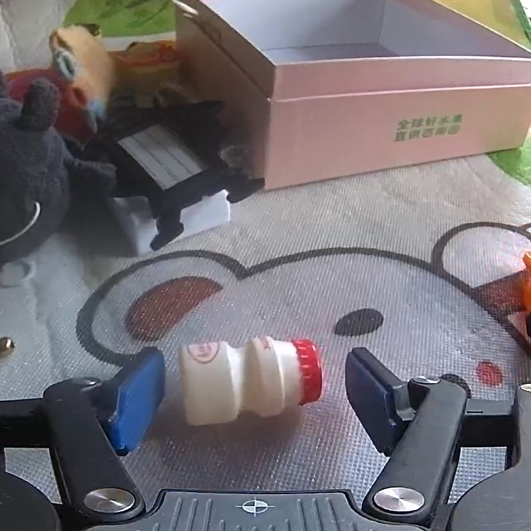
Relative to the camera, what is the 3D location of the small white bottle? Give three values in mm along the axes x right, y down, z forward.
(5, 39, 136)

